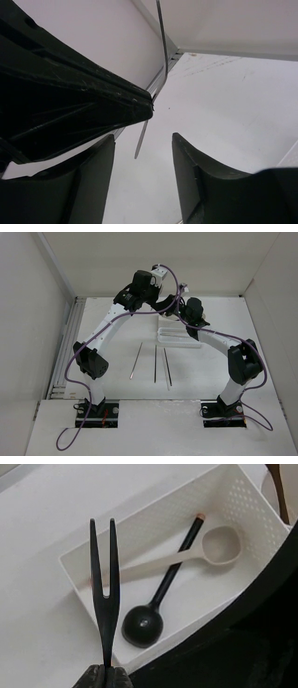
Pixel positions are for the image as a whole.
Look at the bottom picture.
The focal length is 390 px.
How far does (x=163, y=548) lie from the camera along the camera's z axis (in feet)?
1.556

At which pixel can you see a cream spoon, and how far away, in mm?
[216,547], 461 mm

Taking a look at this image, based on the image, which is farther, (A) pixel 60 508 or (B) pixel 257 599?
(A) pixel 60 508

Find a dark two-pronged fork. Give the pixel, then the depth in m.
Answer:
(108, 612), 0.135 m

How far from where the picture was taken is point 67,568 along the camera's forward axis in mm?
388

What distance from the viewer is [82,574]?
42.7 centimetres

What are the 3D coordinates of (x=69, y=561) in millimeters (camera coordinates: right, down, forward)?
(-78, -14, 379)

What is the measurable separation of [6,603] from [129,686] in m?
0.372

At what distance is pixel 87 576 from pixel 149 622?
89 millimetres

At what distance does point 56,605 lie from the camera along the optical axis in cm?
45.1

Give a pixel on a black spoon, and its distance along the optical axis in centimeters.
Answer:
(146,622), 42.1 centimeters

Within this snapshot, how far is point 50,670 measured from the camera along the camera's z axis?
42.6 centimetres

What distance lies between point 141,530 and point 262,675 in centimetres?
27.5

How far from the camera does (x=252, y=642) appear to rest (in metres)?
0.160

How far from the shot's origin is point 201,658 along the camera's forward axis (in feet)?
0.537

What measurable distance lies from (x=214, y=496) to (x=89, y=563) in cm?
15.9

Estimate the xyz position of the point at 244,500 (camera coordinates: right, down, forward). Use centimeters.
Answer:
(9.6, -7.6, 41.8)

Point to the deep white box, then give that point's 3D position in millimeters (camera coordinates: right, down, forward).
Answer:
[141,550], at (-9, -29, 467)

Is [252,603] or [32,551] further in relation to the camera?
[32,551]

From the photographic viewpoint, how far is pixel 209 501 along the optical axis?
1.516 feet

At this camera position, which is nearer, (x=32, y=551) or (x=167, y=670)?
(x=167, y=670)
